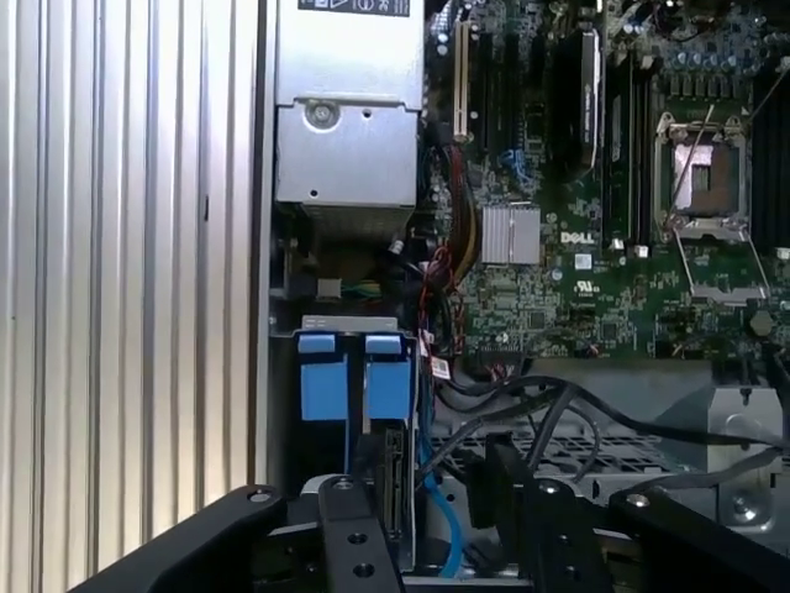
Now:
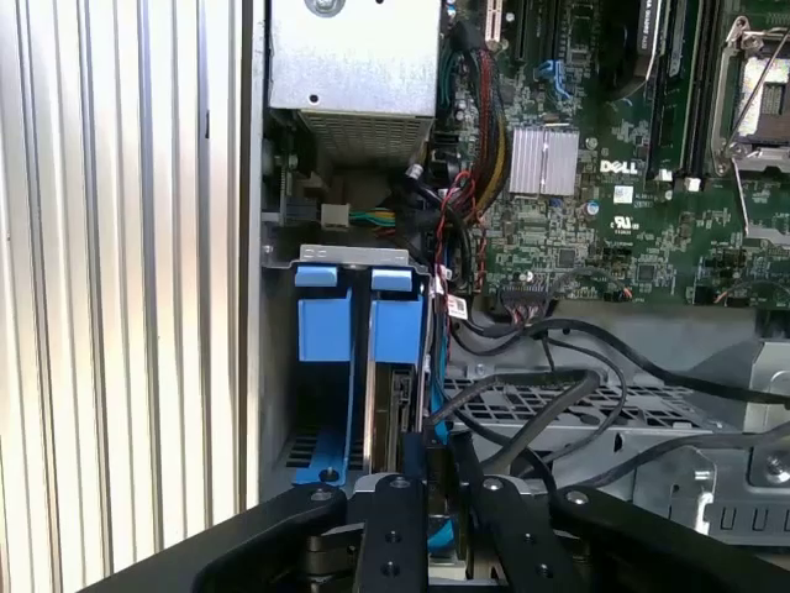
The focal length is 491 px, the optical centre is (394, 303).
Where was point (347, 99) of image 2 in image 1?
[342, 193]
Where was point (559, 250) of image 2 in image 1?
[530, 312]
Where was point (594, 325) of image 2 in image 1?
[567, 381]
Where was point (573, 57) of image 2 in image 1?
[530, 146]
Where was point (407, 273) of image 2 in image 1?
[397, 338]
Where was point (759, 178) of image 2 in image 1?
[698, 244]
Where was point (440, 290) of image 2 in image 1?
[424, 353]
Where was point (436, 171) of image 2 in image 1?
[416, 246]
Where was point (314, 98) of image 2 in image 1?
[314, 192]
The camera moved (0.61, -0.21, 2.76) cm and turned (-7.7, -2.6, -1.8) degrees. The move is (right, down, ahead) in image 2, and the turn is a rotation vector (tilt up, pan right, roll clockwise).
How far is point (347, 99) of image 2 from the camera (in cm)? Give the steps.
Same point in image 1: (342, 193)
Lens distortion: small
Without the rotation = (342, 193) rotated by (7.7, 2.6, 1.8) degrees = (367, 120)
Shift in y = 120 - 99 = 21 px
Pixels from centre = 120 - 303 = -183 px
Depth = (focal length · move down - pixels from centre · move ahead) / shift = (491 · (-0.21) - (-183) · 2.76) / 21 = (-103.11 - (-505.08)) / 21 = 401.97 / 21 = 19.1 cm
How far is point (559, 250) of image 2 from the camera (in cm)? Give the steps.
Same point in image 1: (530, 312)
Lens distortion: small
Without the rotation = (530, 312) rotated by (7.7, 2.6, 1.8) degrees = (556, 250)
Shift in x = 556 - 559 = -3 px, too small to triangulate
Depth by eye ≈ 34.5 cm
